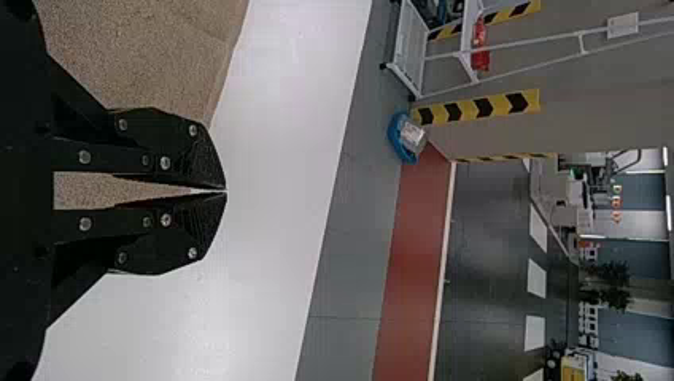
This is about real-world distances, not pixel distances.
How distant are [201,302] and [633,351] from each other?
13.715 m

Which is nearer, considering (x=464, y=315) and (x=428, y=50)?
(x=428, y=50)

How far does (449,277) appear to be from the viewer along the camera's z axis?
2956 millimetres

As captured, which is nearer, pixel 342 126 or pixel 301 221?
pixel 301 221

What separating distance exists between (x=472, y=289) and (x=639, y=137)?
1.970 m

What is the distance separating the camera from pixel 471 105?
84.34 inches

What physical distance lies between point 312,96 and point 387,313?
1932 mm

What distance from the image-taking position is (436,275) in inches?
107.59

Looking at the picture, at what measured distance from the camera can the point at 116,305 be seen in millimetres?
266

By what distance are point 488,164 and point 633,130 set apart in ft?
6.438

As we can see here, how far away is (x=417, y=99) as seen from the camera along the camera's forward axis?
2379 mm

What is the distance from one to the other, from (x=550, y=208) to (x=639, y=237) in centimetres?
532.6

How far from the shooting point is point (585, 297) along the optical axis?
11.278 meters

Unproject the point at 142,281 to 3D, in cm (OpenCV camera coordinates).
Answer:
(-16.4, 7.6, 28.1)

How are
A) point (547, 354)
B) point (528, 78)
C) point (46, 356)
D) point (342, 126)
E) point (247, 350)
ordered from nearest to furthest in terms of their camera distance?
point (46, 356) → point (247, 350) → point (342, 126) → point (528, 78) → point (547, 354)

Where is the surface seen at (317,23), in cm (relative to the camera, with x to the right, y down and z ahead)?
(-3.3, -22.1, 45.7)

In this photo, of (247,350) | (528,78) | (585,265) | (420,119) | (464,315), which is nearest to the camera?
(247,350)

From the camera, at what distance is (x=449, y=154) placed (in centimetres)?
280.3

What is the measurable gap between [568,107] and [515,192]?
348.0 cm

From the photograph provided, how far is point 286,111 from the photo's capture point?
1.350ft

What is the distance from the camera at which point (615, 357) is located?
10.086m

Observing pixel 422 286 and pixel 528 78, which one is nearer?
pixel 528 78

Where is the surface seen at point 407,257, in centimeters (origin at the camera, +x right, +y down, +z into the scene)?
(44.8, 47.2, 236.0)
